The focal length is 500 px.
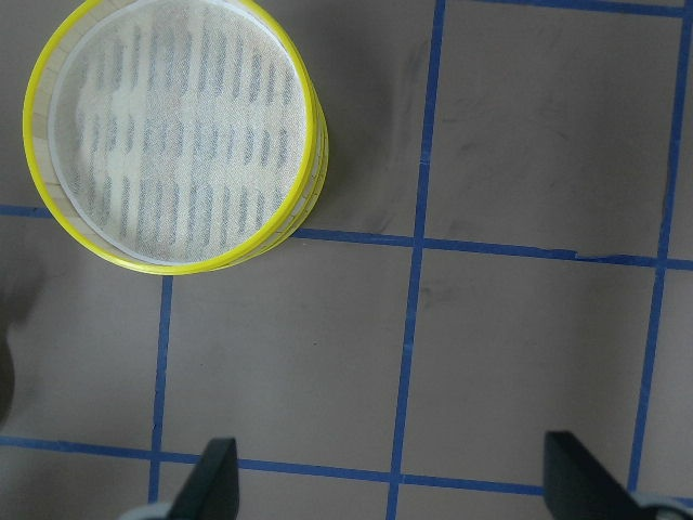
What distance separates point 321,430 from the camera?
50.4 cm

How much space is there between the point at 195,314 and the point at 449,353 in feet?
0.840

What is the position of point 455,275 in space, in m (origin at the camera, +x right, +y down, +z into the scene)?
(0.100, 0.019, 0.490)

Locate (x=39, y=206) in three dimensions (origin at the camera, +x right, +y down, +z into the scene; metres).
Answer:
(-0.312, -0.050, 0.495)

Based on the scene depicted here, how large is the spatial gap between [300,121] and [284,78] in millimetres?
36

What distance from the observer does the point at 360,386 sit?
1.639 feet

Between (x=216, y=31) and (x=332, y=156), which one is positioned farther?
(x=332, y=156)

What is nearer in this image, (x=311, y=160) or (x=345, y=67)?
(x=311, y=160)

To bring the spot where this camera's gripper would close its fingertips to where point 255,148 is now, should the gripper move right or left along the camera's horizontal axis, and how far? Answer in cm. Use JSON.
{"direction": "left", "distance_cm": 8.9}

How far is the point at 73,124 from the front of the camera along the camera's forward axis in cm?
39.8

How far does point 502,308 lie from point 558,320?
5.5cm

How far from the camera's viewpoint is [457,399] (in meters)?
0.498

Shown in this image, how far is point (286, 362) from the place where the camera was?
0.500 meters

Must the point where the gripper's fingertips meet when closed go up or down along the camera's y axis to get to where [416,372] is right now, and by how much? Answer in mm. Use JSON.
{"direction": "down", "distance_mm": 55}

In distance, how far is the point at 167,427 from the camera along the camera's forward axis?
0.508 meters

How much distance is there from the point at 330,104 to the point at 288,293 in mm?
188

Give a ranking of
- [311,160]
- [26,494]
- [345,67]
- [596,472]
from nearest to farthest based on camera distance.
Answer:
[596,472]
[311,160]
[345,67]
[26,494]

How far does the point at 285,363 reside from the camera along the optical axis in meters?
0.500

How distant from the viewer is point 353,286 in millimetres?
493

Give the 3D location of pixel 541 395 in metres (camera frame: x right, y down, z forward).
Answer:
(0.187, 0.138, 0.496)

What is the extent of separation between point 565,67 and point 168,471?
56.0cm

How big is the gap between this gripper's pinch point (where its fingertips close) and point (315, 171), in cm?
27.5

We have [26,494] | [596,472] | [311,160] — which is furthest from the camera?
[26,494]

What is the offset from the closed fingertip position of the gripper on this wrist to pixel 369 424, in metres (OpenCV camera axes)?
(0.006, 0.108, 0.342)

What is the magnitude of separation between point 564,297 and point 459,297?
102 mm

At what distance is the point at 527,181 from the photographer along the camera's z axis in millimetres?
482
